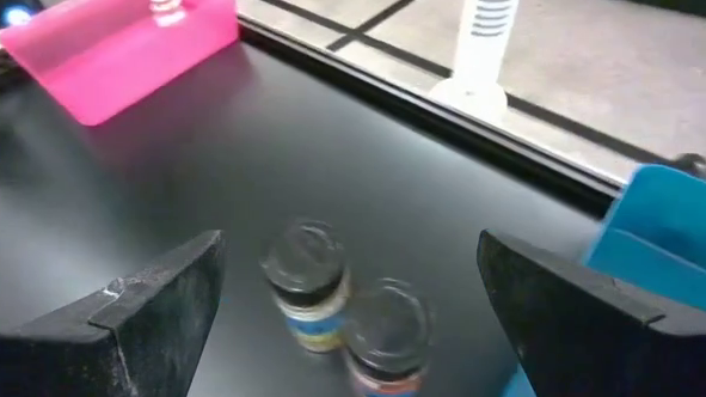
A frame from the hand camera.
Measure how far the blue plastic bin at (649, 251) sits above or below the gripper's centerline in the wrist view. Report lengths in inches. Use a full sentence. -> In the wrist view, the vertical jog that puts the tool tip in line with the blue plastic bin at (649, 251) is 3.7 inches down.
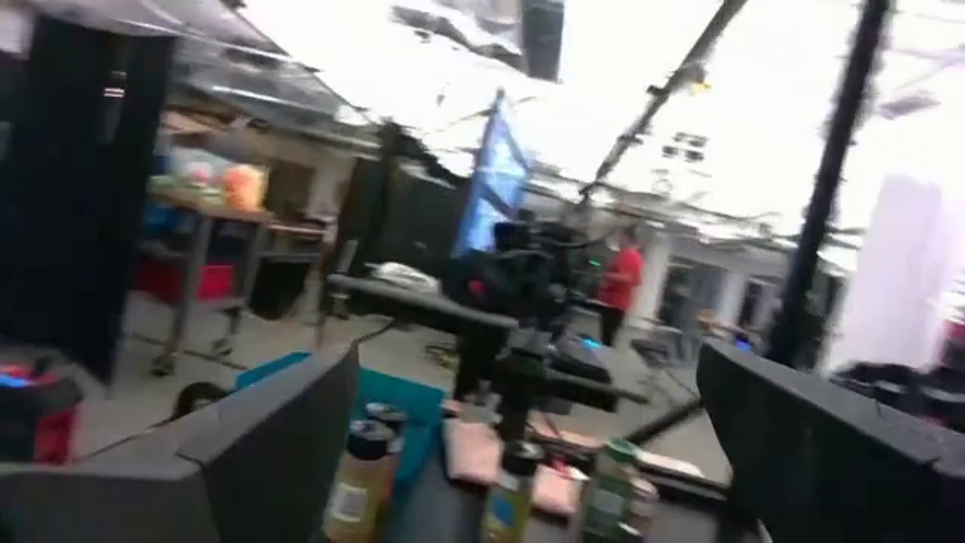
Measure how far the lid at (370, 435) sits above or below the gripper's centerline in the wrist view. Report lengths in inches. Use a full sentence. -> In the wrist view, the vertical jog that puts the tool tip in line with the lid at (370, 435) is 9.4 inches down.
